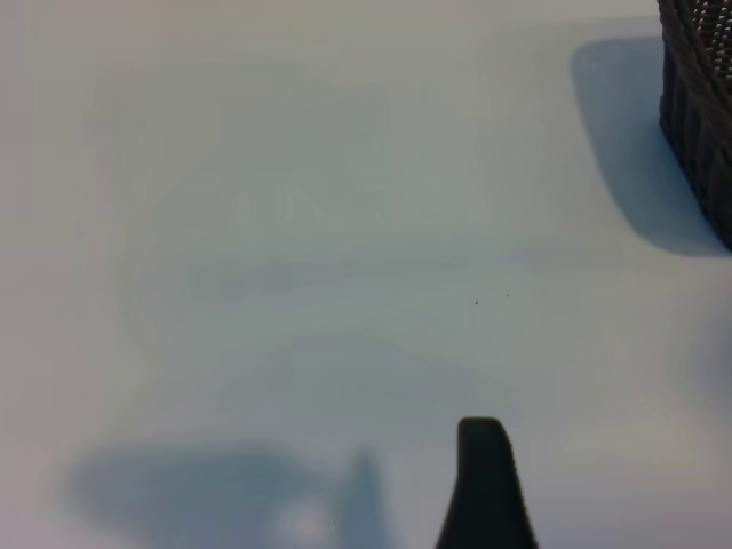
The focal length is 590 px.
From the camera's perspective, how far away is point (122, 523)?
0.265 meters

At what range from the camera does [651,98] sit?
0.405 m

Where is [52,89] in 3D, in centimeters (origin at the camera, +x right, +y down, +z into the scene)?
(-21.4, -11.3, 39.7)

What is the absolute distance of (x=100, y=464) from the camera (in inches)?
10.93

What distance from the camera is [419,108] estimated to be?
1.300 feet

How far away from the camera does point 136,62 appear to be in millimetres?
412

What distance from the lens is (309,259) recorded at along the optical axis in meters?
0.336

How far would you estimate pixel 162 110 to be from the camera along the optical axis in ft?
1.279

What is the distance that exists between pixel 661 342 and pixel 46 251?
34.0 cm

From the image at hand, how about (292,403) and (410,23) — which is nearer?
(292,403)

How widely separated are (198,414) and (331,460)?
69mm

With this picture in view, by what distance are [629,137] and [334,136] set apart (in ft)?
0.629

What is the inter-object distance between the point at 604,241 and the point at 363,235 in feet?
0.461

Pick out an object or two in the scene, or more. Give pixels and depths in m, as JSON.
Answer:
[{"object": "basket", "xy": [700, 114], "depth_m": 0.305}]

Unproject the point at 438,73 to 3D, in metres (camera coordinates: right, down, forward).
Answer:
(0.046, -0.129, 0.413)

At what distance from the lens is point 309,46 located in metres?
0.424

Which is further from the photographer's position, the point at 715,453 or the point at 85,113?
the point at 85,113

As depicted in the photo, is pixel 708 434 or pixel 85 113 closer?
pixel 708 434
